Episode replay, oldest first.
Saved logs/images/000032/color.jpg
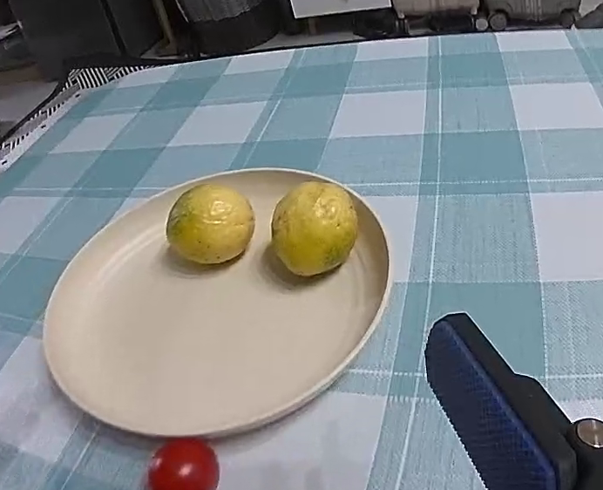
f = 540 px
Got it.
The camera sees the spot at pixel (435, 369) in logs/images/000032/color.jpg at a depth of 11.8cm.
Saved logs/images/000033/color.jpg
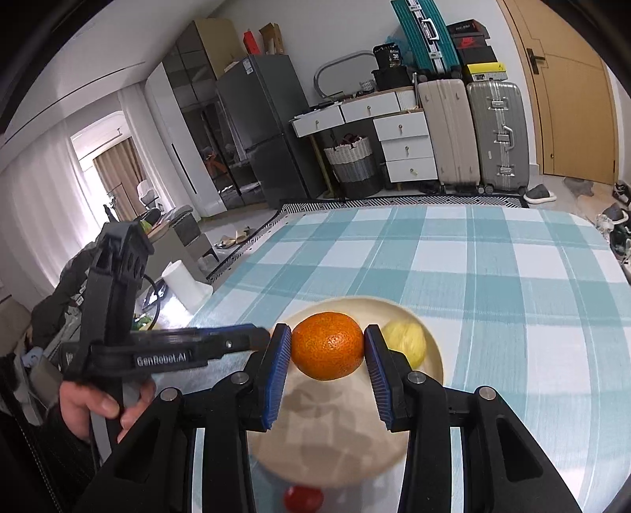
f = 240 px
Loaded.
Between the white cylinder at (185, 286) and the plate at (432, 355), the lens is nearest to the plate.
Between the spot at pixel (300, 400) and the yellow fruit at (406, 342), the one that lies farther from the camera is the spot at pixel (300, 400).
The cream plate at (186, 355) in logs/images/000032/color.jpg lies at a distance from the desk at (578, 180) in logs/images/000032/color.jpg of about 26.2cm.
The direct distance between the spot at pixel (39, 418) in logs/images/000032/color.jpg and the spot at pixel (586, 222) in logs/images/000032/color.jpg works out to 32.7cm.
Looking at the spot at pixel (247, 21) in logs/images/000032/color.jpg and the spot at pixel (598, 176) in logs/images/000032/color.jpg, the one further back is the spot at pixel (247, 21) in logs/images/000032/color.jpg.
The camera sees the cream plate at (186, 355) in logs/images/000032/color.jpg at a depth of 27.5cm.
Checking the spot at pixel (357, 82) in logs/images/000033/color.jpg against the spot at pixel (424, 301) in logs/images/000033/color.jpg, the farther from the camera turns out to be the spot at pixel (357, 82) in logs/images/000033/color.jpg.
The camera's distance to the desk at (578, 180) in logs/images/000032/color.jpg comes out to 31.5cm.
